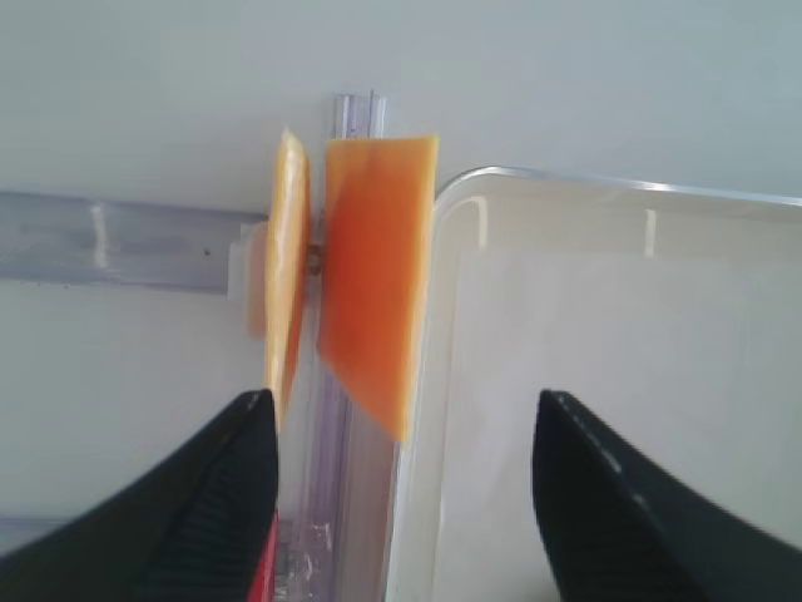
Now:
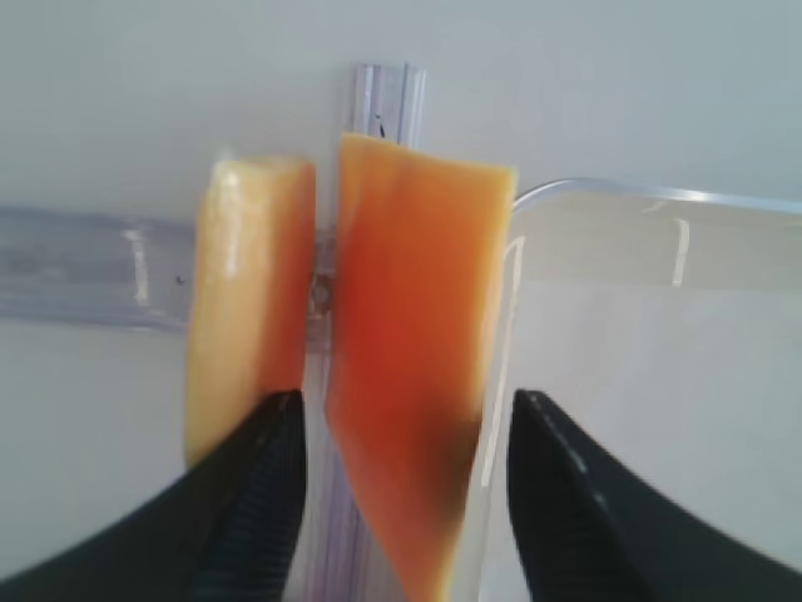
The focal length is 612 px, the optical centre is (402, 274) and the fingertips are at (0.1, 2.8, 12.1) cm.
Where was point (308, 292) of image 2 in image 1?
[306, 258]
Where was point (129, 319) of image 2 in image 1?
[178, 283]
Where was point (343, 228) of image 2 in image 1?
[330, 208]
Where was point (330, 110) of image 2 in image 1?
[318, 126]
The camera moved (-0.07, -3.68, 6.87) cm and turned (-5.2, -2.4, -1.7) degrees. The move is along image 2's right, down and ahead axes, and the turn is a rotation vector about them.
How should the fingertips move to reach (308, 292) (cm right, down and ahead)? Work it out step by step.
In image 1: (306, 258)
Lens distortion: small
With the camera's turn undone = (306, 258) rotated by (5.2, 2.4, 1.7) degrees = (333, 200)
Parallax in y = 200 - 292 = -92 px
Pixels from centre = 200 - 274 = -74 px
Depth = (focal length * move down - pixels from centre * move ahead) / parallax = (612 * (-3.68) - (-74) * 6.87) / (-92) = (-2252.16 - (-508.38)) / (-92) = -1743.78 / (-92) = 19.0 cm
Right of the camera = (x - centre x) * depth / focal length = (308 - 402) * 19.0 / 612 = -2.9 cm
Down from the camera = (y - centre y) * depth / focal length = (292 - 274) * 19.0 / 612 = 0.6 cm
From the fingertips = (right, down, depth) - fingertips = (-2.9, 0.6, 19.0) - (0.1, 2.8, 12.1) = (-3.0, -2.2, 6.9) cm
If I closed now, would that point be between the fingertips? no
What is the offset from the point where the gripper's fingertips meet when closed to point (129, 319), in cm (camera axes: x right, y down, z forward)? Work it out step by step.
In image 1: (178, 283)
Lens distortion: small
With the camera's turn undone = (178, 283) rotated by (5.2, 2.4, 1.7) degrees = (207, 221)
Parallax in y = 221 - 319 = -98 px
Pixels from centre = 221 - 274 = -53 px
Depth = (focal length * move down - pixels from centre * move ahead) / parallax = (612 * (-3.68) - (-53) * 6.87) / (-98) = (-2252.16 - (-364.11)) / (-98) = -1888.05 / (-98) = 19.3 cm
Right of the camera = (x - centre x) * depth / focal length = (129 - 402) * 19.3 / 612 = -8.6 cm
Down from the camera = (y - centre y) * depth / focal length = (319 - 274) * 19.3 / 612 = 1.4 cm
From the fingertips = (right, down, depth) - fingertips = (-8.6, 1.4, 19.3) - (0.1, 2.8, 12.1) = (-8.7, -1.4, 7.2) cm
If I closed now, would that point be between the fingertips? no
